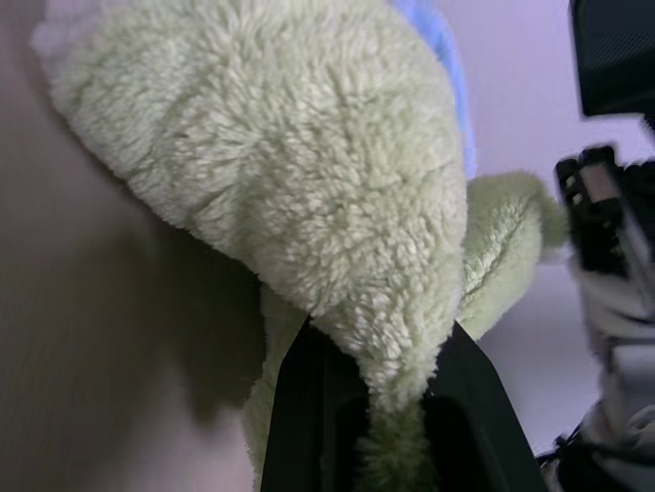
The real-world distance between pixel (104, 180) and pixel (401, 420) is approximately 7.1 centimetres.
The distance between the lens and pixel (104, 180) is 8.0 centimetres.
A string stretched from pixel (122, 94) to pixel (426, 409) would measure 6.9 centimetres.
From the viewpoint of this photo, pixel (122, 94) is 6.5 centimetres away.
The Euclidean distance from pixel (154, 47) to pixel (143, 161) measures 1.9 centimetres.
The scene depth at pixel (26, 286) is 7.0 centimetres.
